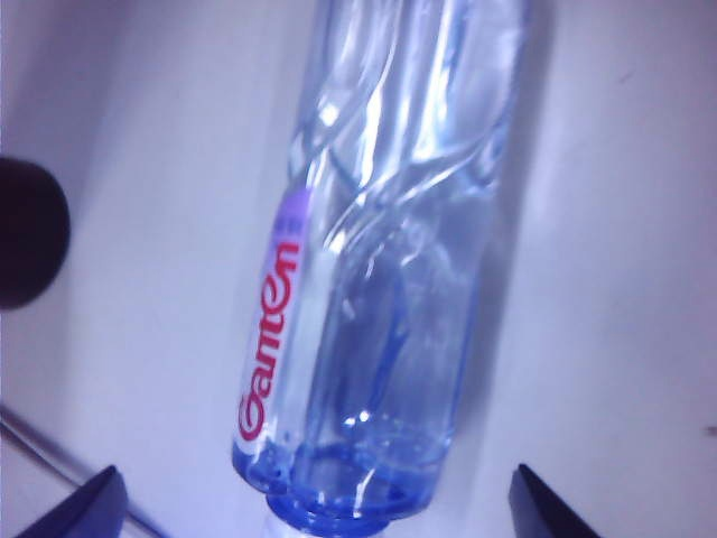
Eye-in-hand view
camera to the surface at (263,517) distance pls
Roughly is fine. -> 17 cm
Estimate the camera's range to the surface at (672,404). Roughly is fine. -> 14 cm
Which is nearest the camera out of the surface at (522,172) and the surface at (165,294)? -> the surface at (522,172)
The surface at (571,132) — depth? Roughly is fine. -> 15 cm
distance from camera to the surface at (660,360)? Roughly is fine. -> 14 cm
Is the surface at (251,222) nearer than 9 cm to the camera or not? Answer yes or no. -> no
